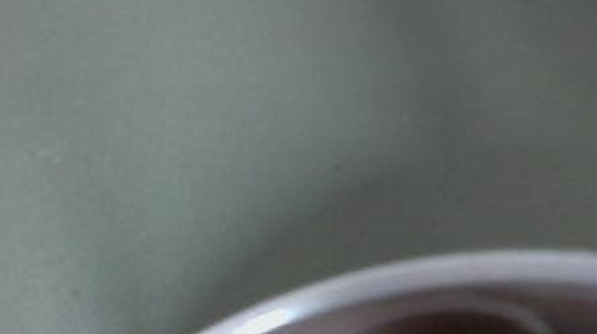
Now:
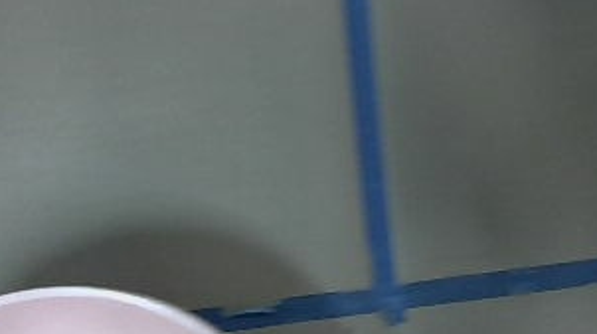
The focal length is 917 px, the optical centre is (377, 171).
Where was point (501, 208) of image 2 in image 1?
out of view
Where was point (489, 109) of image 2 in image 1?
out of view
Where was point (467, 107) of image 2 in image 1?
out of view
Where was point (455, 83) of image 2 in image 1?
out of view
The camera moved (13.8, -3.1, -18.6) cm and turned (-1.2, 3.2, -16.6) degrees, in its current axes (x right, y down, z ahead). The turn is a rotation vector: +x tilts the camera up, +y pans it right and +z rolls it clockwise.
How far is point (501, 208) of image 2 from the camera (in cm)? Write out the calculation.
In image 1: out of view, so can't triangulate
Depth ~ 36.8 cm
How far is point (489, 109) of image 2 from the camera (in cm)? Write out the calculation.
In image 1: out of view, so can't triangulate
Depth ~ 36.7 cm
